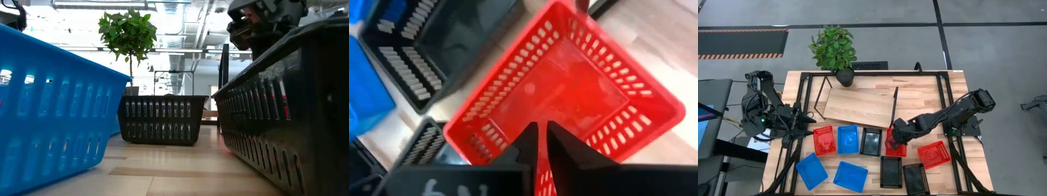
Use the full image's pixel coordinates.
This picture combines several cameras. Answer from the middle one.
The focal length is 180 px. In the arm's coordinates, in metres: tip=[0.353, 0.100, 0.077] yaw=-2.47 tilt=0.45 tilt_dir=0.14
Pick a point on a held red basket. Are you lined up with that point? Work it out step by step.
Held red basket: pixel (567, 103)
Spot straight below the gripper: (564, 106)
Gap right in the picture ≈ 0.003 m
Gap up in the picture ≈ 0.003 m
Picture right, in the arm's axes = (cos(yaw), sin(yaw)) = (cos(-2.47), sin(-2.47)) = (-0.783, -0.622)
Picture up, in the arm's axes = (-sin(yaw), cos(yaw)) = (0.622, -0.783)
Move = gap right * picture right + gap up * picture up = 0.003 * (-0.783, -0.622) + 0.003 * (0.622, -0.783) = (0.000, -0.004) m
Target = tip + move = (0.353, 0.100) + (0.000, -0.004) = (0.353, 0.096) m
Distance to move = sqrt(0.000^2 + (-0.004)^2) = 0.004 m
Lined up (within 0.02 m)? 0.004 < 0.02, so yes
